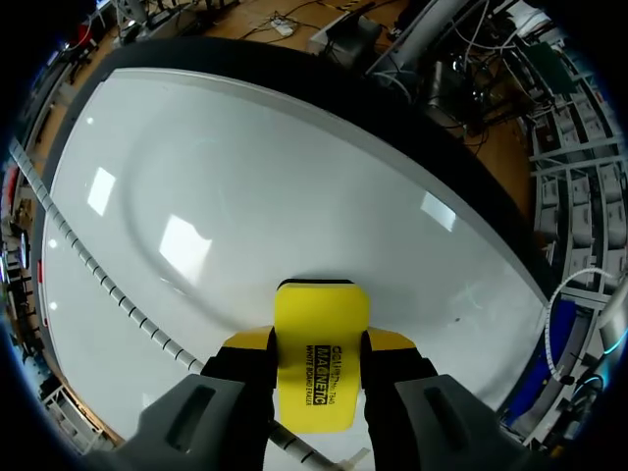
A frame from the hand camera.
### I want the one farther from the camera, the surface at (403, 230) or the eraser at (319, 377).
The surface at (403, 230), by depth.

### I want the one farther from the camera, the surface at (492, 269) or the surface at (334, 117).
The surface at (492, 269), by depth.

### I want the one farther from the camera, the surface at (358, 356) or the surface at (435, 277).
The surface at (435, 277), by depth.

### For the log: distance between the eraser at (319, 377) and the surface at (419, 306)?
Looks like 10 cm.

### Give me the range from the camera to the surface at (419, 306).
Close to 14 cm.

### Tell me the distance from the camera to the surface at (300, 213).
The surface at (300, 213) sits about 13 cm away.

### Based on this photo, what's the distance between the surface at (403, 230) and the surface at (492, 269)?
Close to 12 cm.

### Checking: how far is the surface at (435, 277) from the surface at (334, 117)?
Just about 15 cm.

